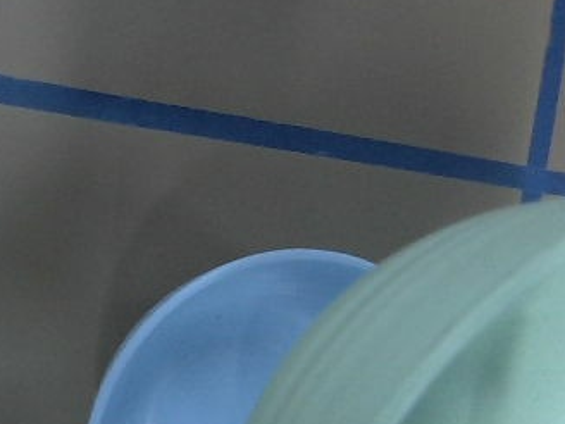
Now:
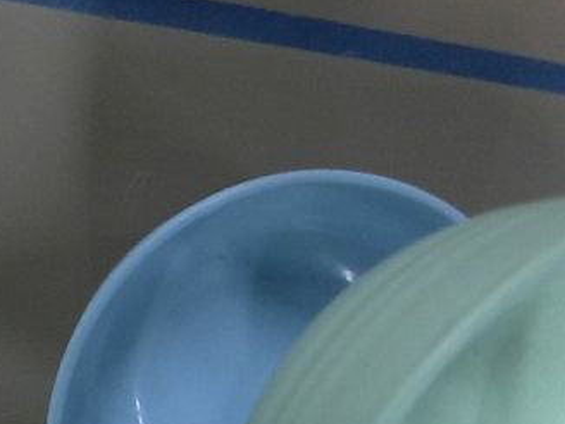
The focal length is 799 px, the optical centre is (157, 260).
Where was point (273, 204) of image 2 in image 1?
[262, 276]
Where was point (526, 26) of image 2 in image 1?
[462, 135]
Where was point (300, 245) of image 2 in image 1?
[283, 309]
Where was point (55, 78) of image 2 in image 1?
[88, 173]
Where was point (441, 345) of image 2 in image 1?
moved
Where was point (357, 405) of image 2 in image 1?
moved
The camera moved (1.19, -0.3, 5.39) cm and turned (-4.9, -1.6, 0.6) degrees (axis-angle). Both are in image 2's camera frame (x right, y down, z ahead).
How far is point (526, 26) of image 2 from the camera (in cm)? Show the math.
Match in image 1: (462, 135)
Lens distortion: small
Without the rotation = (462, 135) rotated by (4.9, 1.6, -0.6) degrees = (492, 59)
Parallax in x = 492 − 526 = -34 px
Pixels from centre = 492 − 157 = 335 px
Depth = (focal length × move right − pixels from centre × move ahead) ÷ parallax = (799 × 1.19 − 335 × 5.39) ÷ (-34) = (950.81 − 1805.65) ÷ (-34) = -854.84 ÷ (-34) = 25.1 cm
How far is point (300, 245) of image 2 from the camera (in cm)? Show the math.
Match in image 1: (283, 309)
Lens distortion: small
Without the rotation = (283, 309) rotated by (4.9, 1.6, -0.6) degrees = (306, 239)
Parallax in x = 306 − 300 = 6 px, too small to triangulate
Estimated depth ≈ 23.1 cm
